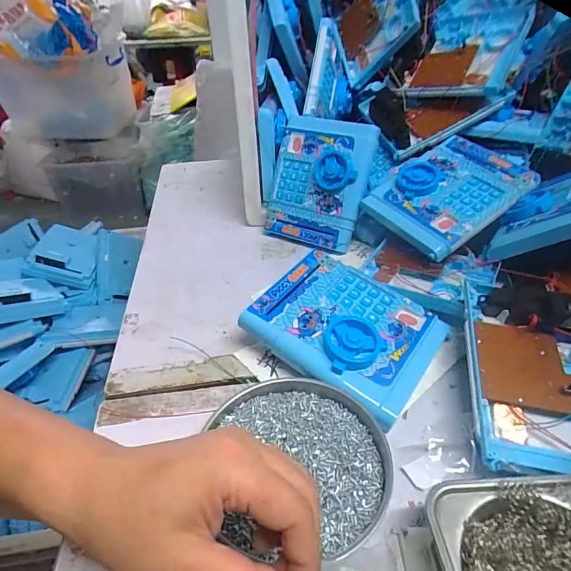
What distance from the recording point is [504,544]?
0.728 ft

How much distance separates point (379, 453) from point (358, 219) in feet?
1.059

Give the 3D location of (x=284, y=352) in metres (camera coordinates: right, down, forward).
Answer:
(-0.001, 0.059, 0.350)

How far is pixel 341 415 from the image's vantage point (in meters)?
0.320

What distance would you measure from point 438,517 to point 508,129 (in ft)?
1.587

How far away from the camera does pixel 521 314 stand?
13.50 inches

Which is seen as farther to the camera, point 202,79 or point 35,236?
point 202,79

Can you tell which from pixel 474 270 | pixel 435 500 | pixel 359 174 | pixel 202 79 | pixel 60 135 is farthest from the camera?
pixel 60 135

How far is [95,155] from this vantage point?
7.211 feet

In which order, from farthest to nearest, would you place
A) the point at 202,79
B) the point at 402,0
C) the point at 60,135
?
the point at 60,135
the point at 202,79
the point at 402,0

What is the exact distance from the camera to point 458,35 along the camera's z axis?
564mm

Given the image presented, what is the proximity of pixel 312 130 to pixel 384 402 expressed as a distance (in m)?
0.369

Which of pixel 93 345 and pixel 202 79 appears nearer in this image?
pixel 93 345

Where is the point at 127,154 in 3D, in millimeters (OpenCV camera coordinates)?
(-854, -711, 2155)

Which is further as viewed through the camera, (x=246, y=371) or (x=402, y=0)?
(x=402, y=0)

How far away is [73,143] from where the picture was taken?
85.88 inches

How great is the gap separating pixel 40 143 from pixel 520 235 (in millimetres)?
2451

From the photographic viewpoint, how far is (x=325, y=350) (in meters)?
0.342

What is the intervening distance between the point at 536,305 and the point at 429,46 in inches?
16.48

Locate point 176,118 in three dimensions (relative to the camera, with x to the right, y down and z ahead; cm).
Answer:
(-55.8, -85.7, 204.3)

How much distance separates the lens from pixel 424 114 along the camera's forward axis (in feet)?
1.776

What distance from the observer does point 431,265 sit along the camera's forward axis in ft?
1.487

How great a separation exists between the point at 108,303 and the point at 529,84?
0.835m
